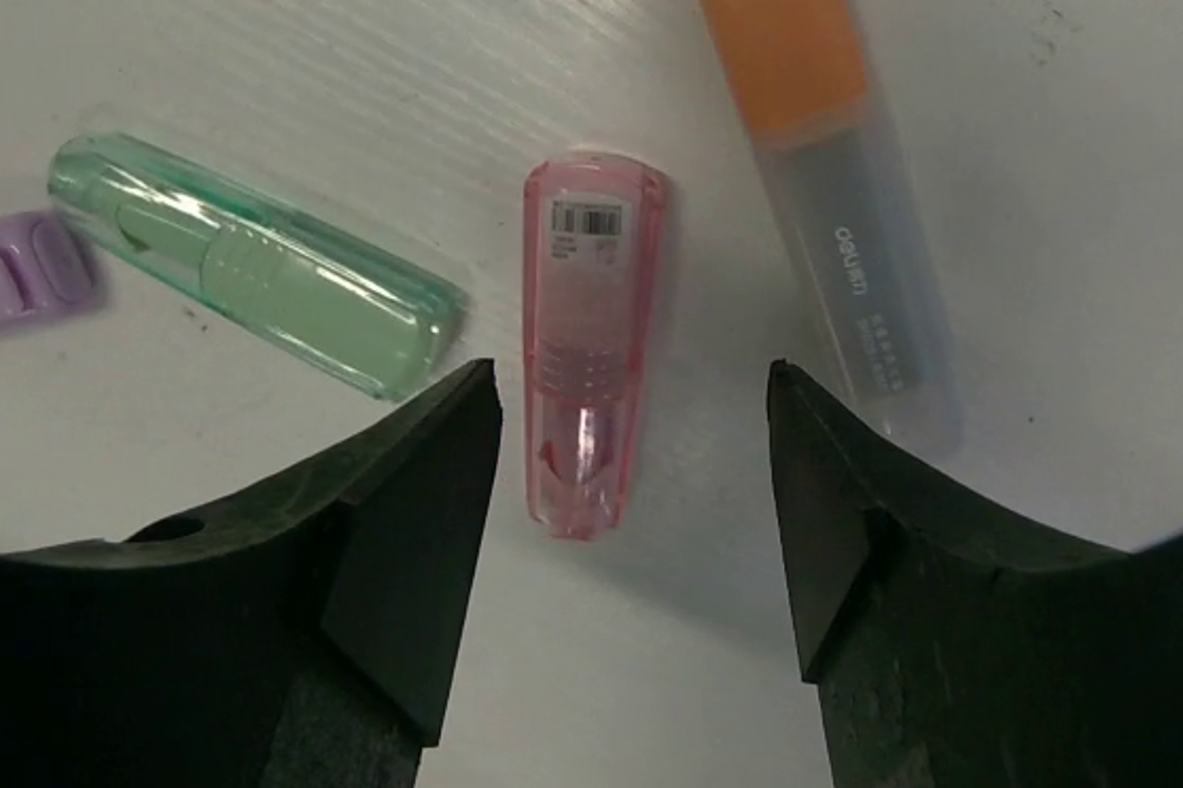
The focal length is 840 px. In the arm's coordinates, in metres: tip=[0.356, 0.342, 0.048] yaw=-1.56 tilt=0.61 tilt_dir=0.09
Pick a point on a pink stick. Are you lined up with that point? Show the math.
Pink stick: at (586, 342)
Going straight down, the gripper lands at: (640, 347)
Error right in the image ≈ -0.011 m
Error up in the image ≈ 0.001 m
Image right, in the arm's axes = (cos(yaw), sin(yaw)) = (cos(-1.56), sin(-1.56)) = (0.011, -1.000)
Image up, in the arm's axes = (-sin(yaw), cos(yaw)) = (1.000, 0.011)
Move = error right * image right + error up * image up = -0.011 * (0.011, -1.000) + 0.001 * (1.000, 0.011) = (0.001, 0.011) m
Target = tip + move = (0.356, 0.342) + (0.001, 0.011) = (0.357, 0.353) m
Length of the move = sqrt(0.001^2 + 0.011^2) = 0.011 m
Lined up (within 0.02 m)? 0.011 < 0.02, so yes
